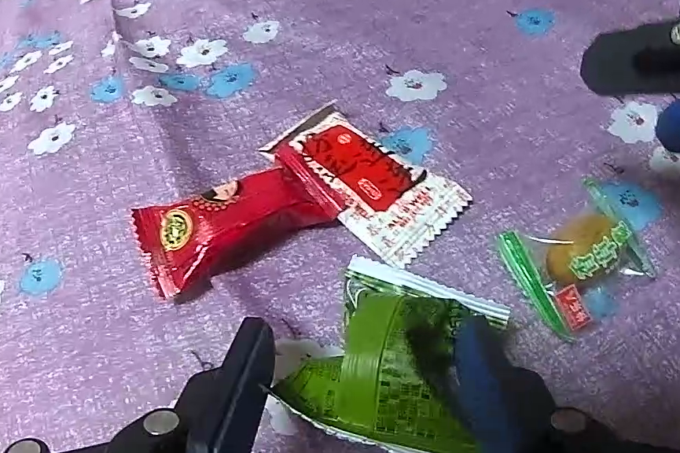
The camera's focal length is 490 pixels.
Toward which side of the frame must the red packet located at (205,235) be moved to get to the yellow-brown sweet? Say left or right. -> right
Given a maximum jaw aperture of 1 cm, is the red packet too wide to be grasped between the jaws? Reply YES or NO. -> YES
